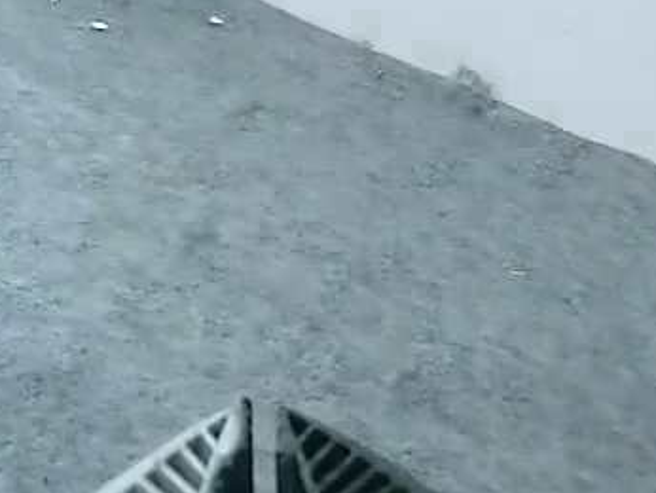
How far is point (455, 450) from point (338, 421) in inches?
1.35

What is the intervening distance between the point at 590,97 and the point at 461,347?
0.24m

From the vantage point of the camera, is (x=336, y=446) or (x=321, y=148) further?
(x=321, y=148)

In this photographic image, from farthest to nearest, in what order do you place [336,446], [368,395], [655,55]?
[655,55] > [368,395] > [336,446]

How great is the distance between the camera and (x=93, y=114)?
330mm

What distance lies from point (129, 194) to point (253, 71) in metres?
0.09

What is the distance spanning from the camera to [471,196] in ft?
1.06

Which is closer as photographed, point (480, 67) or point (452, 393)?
point (452, 393)

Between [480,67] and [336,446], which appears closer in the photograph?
[336,446]

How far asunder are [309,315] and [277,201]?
55 millimetres

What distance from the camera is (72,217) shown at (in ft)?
0.95

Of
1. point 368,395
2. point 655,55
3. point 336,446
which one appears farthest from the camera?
point 655,55

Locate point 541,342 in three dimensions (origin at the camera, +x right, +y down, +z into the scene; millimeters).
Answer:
(69, 31, 273)

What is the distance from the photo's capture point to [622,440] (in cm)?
24.9

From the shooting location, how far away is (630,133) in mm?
455

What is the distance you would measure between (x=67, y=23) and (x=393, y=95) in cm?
14.2

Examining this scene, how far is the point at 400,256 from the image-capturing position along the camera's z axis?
294 mm

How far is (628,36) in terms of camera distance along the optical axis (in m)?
0.45

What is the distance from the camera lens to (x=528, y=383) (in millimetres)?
260

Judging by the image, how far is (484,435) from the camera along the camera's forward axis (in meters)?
0.24

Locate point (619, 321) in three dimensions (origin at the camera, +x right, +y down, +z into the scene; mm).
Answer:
(98, 25, 284)

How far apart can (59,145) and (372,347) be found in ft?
0.46

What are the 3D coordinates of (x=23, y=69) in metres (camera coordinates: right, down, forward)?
(-0.120, -0.070, 0.345)
